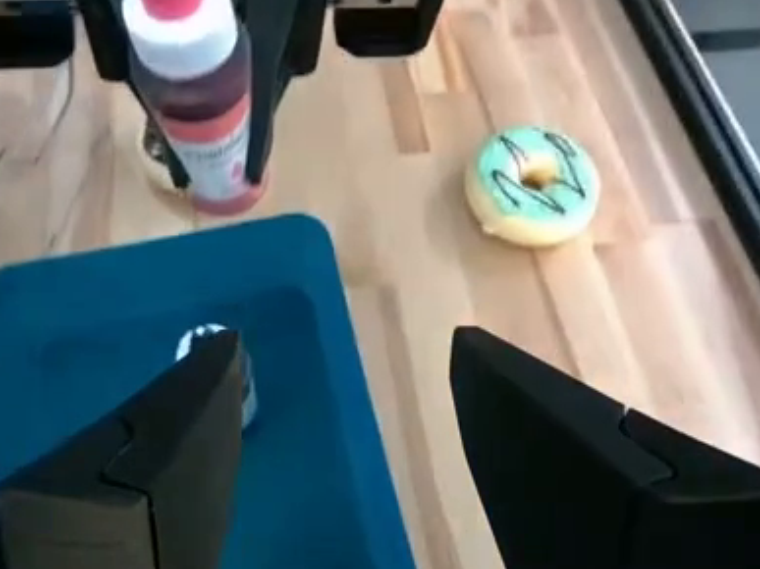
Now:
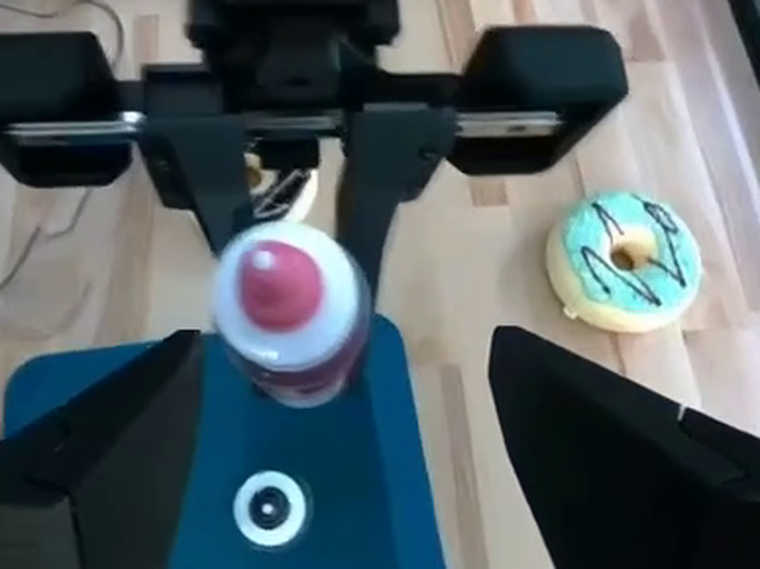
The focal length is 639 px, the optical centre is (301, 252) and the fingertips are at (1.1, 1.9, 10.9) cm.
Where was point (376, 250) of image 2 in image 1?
[265, 94]
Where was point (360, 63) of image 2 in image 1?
out of view
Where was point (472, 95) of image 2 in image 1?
out of view
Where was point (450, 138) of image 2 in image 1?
[328, 2]
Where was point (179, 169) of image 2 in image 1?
[111, 12]
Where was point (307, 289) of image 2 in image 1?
out of view
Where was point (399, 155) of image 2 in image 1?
[282, 2]
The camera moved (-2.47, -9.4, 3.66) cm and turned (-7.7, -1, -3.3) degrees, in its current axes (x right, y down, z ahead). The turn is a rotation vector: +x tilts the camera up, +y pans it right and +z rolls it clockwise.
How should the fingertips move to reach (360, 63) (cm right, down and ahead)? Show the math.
Match in image 1: out of view, so can't triangulate
Depth ~ 18.0 cm
Right of the camera = (x - centre x) * depth / focal length = (360 - 301) * 18.0 / 639 = 1.7 cm
Down from the camera = (y - centre y) * depth / focal length = (63 - 252) * 18.0 / 639 = -5.3 cm
Offset = (right, down, depth) - fingertips = (1.7, -5.3, 18.0) - (1.1, 1.9, 10.9) = (0.6, -7.2, 7.1) cm
Is that point where the fingertips would close? no
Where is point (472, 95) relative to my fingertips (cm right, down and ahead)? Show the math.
Match in image 1: out of view, so can't triangulate
Depth ~ 19.2 cm
Right of the camera = (x - centre x) * depth / focal length = (472 - 301) * 19.2 / 639 = 5.1 cm
Down from the camera = (y - centre y) * depth / focal length = (95 - 252) * 19.2 / 639 = -4.7 cm
Offset = (right, down, depth) - fingertips = (5.1, -4.7, 19.2) - (1.1, 1.9, 10.9) = (4.0, -6.6, 8.3) cm
Is that point where the fingertips would close? no
